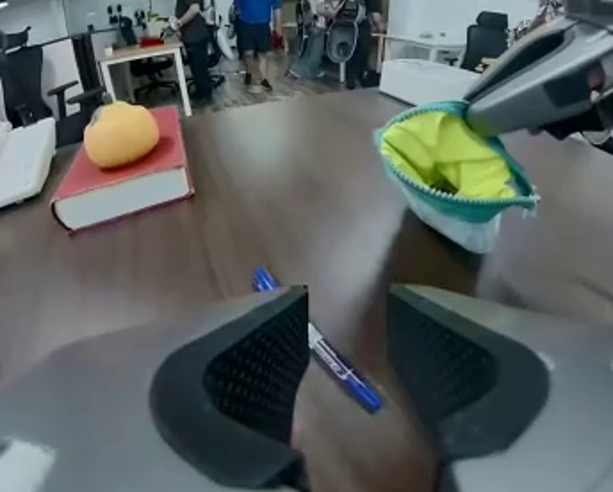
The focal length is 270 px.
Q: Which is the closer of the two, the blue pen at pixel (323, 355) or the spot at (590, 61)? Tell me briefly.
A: It's the spot at (590, 61).
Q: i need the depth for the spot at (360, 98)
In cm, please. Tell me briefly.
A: Roughly 60.8 centimeters from the viewpoint.
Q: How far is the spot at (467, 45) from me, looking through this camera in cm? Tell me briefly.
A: 195.1 centimeters.
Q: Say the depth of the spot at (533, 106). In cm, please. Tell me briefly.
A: Close to 10.3 centimeters.
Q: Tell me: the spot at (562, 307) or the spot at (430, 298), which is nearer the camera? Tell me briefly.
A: Should be the spot at (430, 298).
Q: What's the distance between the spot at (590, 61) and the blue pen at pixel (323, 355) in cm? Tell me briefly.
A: That's roughly 24.6 centimeters.
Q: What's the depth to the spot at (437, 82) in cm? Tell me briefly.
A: Close to 47.6 centimeters.
